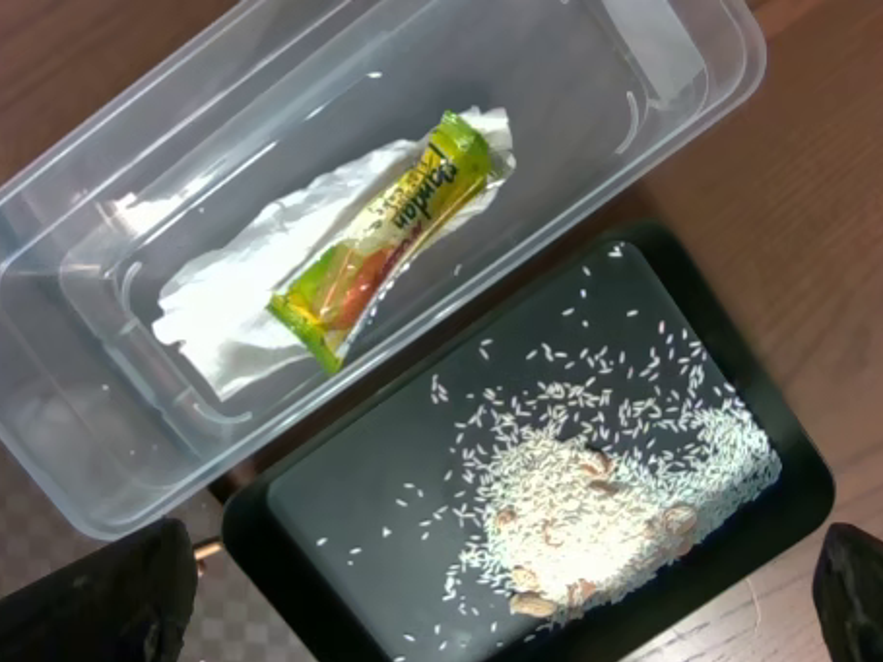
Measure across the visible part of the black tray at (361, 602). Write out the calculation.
Real size ≈ 29.5 cm
Opposite edges: (311, 648), (750, 355)
Apparent size = √((750 − 311)² + (648 − 355)²) = 528 px
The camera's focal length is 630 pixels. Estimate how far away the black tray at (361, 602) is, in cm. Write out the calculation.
Depth = focal length × real size / apparent size = 630 × 29.5 / 528 = 35.2 cm
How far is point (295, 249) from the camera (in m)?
0.308
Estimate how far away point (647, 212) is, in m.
0.337
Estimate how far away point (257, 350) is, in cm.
32.8
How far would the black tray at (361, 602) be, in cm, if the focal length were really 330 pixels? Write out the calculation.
Depth = focal length × real size / apparent size = 330 × 29.5 / 528 = 18.4 cm
